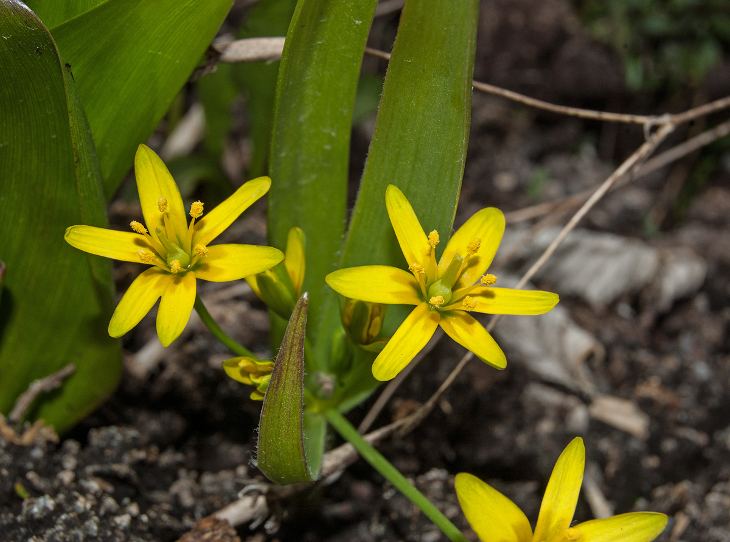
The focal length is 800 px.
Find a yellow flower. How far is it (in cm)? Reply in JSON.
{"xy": [438, 285], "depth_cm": 8.7}
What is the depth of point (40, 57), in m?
0.08
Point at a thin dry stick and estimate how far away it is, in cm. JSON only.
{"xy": [544, 259], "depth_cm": 10.2}
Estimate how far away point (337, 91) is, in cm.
9.1
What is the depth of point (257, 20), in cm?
13.3
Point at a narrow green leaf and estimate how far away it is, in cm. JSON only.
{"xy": [285, 407], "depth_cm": 7.7}
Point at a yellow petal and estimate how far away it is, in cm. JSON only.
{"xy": [156, 190], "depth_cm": 8.6}
